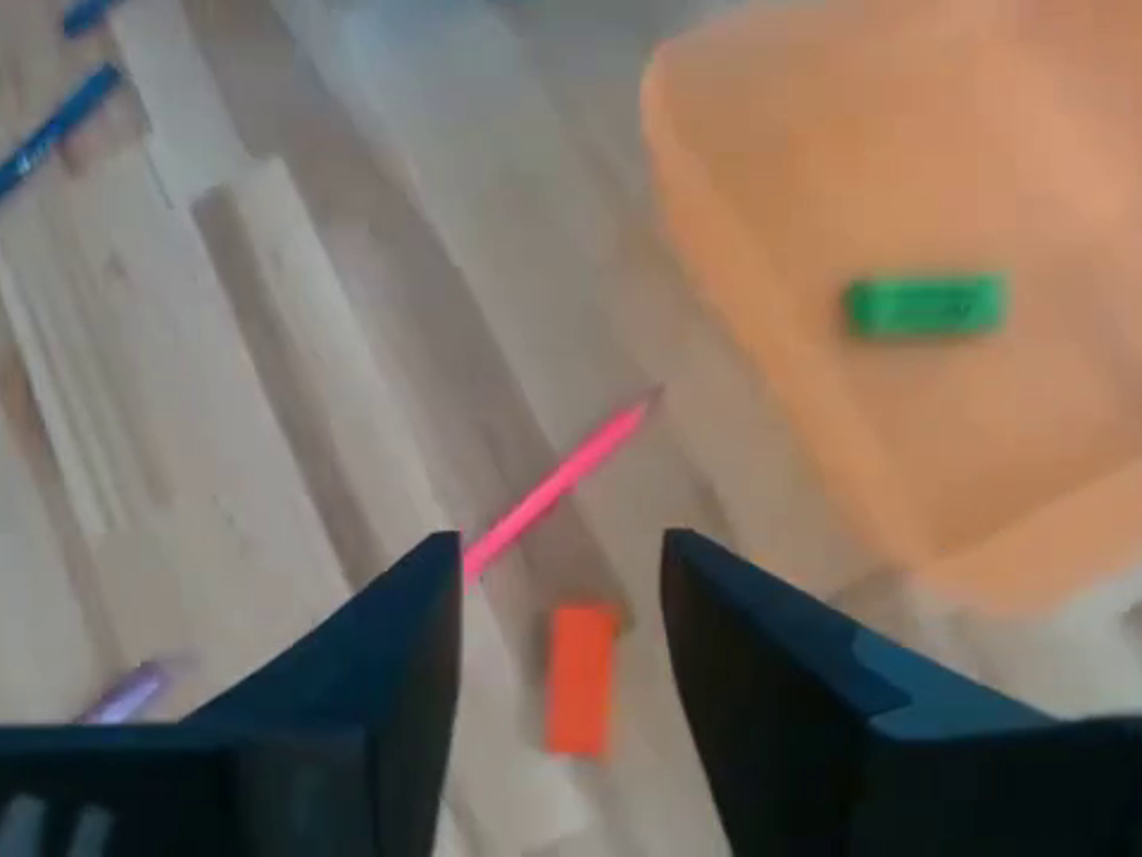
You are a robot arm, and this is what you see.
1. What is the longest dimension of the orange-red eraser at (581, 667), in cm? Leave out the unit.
4.8
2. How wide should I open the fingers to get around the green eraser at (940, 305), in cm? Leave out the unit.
2.0
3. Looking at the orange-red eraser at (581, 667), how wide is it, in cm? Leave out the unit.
2.1
